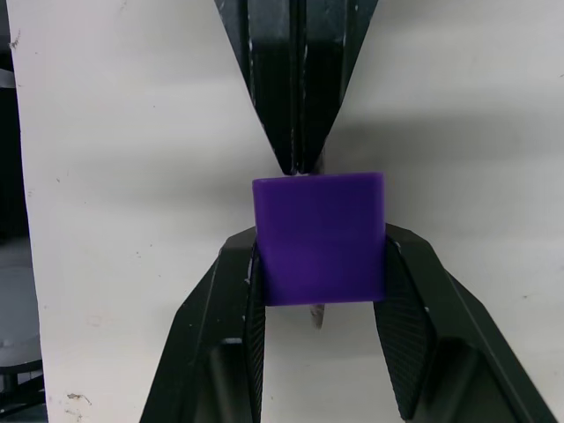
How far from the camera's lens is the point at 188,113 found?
102mm

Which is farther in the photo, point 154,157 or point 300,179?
point 154,157

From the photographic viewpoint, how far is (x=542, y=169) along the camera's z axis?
0.322ft

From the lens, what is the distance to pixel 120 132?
10.3 centimetres

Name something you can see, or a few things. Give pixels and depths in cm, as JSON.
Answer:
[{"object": "purple block", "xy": [319, 236], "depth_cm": 7.6}]

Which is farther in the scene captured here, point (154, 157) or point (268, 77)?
point (154, 157)

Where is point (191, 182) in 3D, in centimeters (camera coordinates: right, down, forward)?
(-2.6, -0.7, 10.2)

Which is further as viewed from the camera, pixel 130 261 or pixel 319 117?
pixel 130 261

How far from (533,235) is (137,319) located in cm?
12.0

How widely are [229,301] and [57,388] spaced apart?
0.083 metres

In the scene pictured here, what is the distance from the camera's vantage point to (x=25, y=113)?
0.104 metres

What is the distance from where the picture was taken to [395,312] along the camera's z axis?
2.86 inches

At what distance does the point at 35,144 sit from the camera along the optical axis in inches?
4.11

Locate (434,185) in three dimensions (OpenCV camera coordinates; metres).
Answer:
(0.044, -0.006, 0.098)

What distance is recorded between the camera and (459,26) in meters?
0.098

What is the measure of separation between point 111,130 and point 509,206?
12.0 cm

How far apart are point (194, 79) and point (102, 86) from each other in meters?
0.028

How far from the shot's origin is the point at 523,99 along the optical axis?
0.321 feet
